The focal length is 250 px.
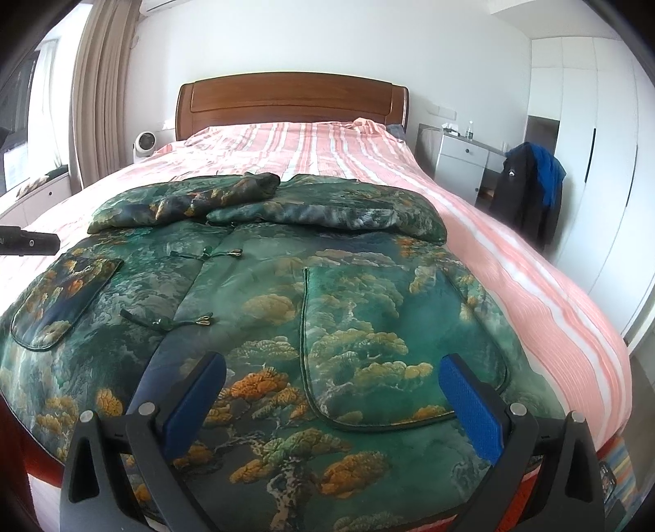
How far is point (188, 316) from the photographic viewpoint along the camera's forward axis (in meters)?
0.157

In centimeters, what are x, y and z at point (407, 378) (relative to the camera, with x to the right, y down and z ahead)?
(4.3, 5.6, 13.2)

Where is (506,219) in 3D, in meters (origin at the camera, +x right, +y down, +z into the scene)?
(1.125, -0.397, 1.303)

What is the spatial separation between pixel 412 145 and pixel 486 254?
188.4 centimetres

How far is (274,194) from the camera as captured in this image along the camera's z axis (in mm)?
347

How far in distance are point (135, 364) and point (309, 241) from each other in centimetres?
19.6

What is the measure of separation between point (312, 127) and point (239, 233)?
1.539 metres

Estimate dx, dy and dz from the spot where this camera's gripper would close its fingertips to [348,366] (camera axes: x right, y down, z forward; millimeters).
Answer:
(8, 12, 7)

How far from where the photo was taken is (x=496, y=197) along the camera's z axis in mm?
1366

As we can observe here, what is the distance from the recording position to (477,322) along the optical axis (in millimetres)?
167

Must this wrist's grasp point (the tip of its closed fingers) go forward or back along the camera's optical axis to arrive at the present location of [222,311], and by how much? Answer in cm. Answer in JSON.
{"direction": "forward", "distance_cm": 3.3}

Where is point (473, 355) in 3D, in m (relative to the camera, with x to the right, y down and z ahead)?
(0.093, 0.049, 0.141)

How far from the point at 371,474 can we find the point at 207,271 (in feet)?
0.641

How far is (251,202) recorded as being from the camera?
1.013 feet

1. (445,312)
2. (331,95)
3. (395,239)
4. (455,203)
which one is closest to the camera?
(445,312)

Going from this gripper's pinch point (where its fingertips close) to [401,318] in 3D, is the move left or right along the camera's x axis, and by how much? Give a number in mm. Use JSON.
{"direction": "right", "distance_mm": 47}

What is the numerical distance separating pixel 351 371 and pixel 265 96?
199.8cm

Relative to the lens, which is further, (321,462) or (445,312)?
(445,312)

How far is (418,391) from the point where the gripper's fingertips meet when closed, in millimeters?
54

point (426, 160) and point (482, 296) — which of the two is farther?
point (426, 160)

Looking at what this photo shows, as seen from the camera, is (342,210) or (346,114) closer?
(342,210)

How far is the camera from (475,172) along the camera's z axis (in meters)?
1.517

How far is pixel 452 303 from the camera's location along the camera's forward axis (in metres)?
0.183

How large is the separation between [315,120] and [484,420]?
1932 mm

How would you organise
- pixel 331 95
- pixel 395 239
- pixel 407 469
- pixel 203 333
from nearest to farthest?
pixel 407 469, pixel 203 333, pixel 395 239, pixel 331 95

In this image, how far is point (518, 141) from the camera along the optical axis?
5.680 feet

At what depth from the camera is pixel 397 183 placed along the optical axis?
675 millimetres
